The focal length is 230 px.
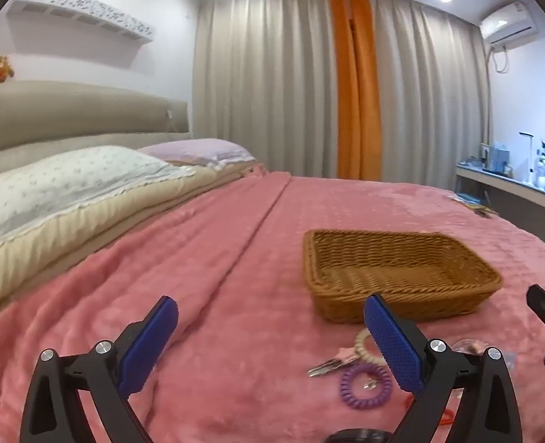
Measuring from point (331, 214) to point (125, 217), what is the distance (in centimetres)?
54.2

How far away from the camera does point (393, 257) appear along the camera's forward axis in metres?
0.36

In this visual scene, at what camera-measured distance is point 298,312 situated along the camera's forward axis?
270 millimetres

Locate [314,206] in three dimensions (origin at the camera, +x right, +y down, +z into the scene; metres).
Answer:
(0.138, -0.051, 0.764)

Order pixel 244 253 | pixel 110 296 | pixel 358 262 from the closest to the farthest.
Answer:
1. pixel 110 296
2. pixel 358 262
3. pixel 244 253

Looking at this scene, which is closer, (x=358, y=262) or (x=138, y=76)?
(x=358, y=262)

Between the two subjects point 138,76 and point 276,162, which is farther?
point 276,162

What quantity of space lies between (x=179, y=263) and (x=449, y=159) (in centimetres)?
241.8

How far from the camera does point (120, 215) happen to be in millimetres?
383

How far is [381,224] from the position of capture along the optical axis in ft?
1.91

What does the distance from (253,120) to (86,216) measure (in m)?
1.92

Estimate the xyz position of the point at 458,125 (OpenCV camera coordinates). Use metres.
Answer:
(1.828, -0.977, 1.607)

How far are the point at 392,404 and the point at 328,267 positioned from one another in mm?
246

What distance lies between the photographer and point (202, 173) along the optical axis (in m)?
0.76

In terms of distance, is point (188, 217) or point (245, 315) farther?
point (188, 217)

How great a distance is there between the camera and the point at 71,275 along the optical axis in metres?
0.22

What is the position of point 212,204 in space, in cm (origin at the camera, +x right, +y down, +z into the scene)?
(-18.3, -5.4, 70.3)

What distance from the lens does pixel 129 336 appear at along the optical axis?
68 millimetres

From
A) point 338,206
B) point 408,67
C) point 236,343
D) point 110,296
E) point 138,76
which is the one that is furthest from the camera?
point 408,67

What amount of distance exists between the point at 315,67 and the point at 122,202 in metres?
1.99

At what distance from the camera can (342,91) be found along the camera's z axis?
177.8 cm

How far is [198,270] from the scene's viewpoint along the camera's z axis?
1.124 feet

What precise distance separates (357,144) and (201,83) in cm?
160.5
